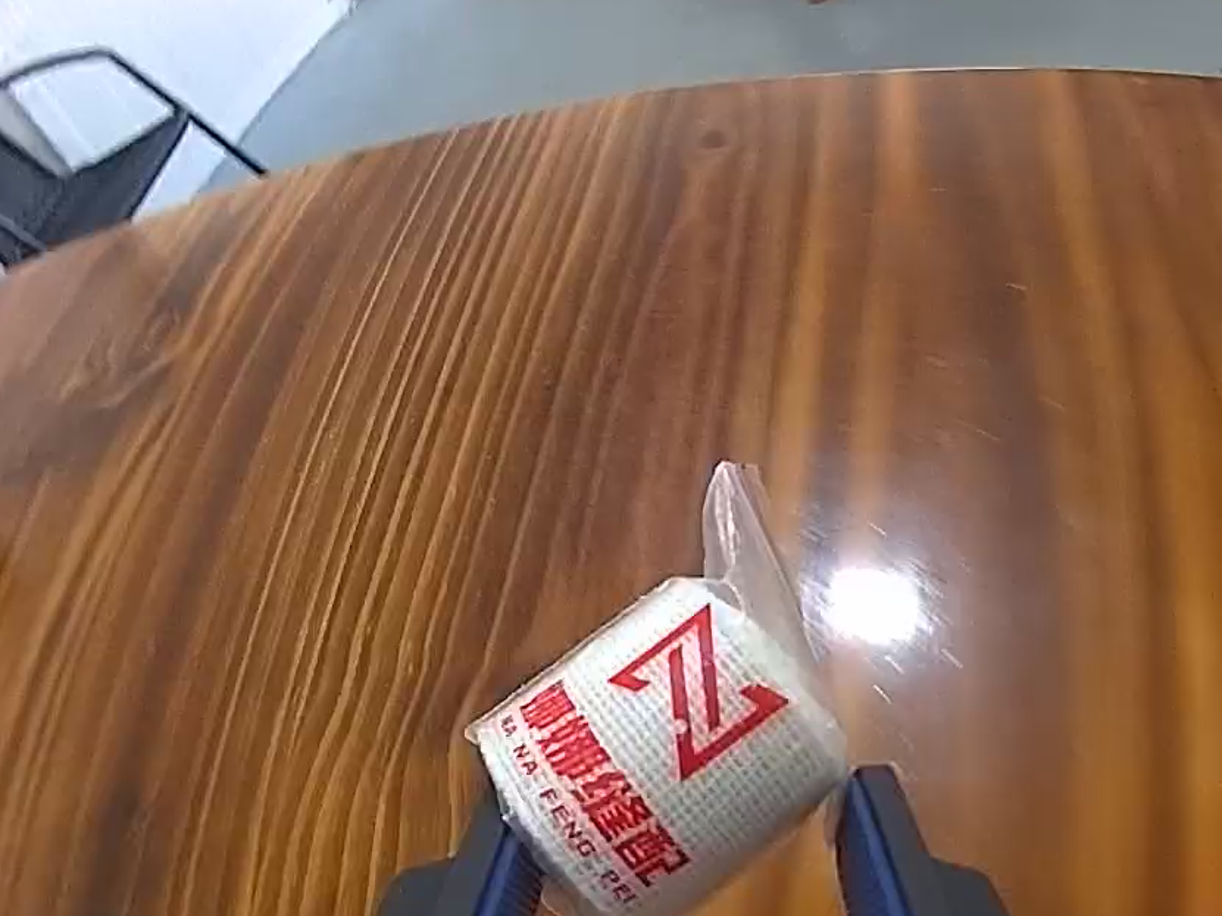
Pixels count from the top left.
Give me the depth of the white bandage roll at (656, 765). Report lengths in inches.

Roughly 4.1 inches

To grasp the white bandage roll at (656, 765), what opening width is needed in inches?

Roughly 1.6 inches

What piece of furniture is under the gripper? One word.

Table

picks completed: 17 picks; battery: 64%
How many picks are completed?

17 picks

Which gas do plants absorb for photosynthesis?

Carbon dioxide

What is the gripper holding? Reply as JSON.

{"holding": "white wrapped roll with red printing"}

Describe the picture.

A gripper with blue-edged jaws holds a white, plastic-wrapped roll with red printing over a shiny brown wooden table.

